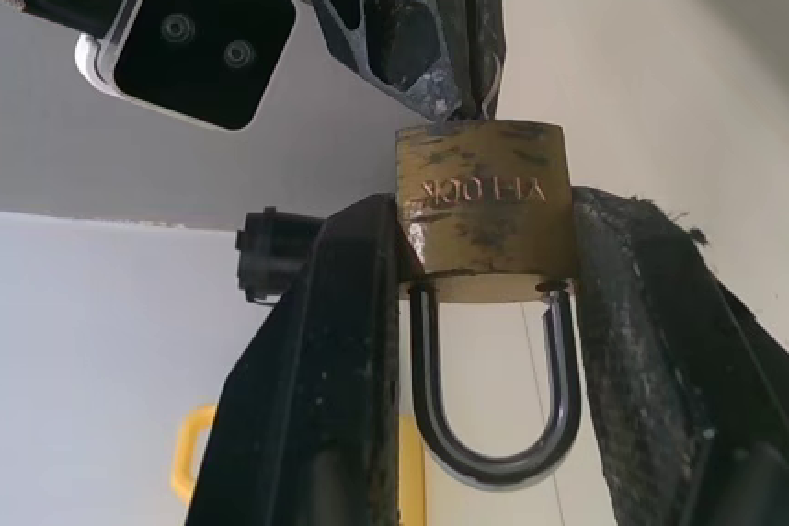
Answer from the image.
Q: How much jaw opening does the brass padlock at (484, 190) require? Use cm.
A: 2.1 cm
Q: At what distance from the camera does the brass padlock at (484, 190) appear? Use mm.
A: 94 mm
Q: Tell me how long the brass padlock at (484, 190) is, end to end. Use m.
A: 0.048 m
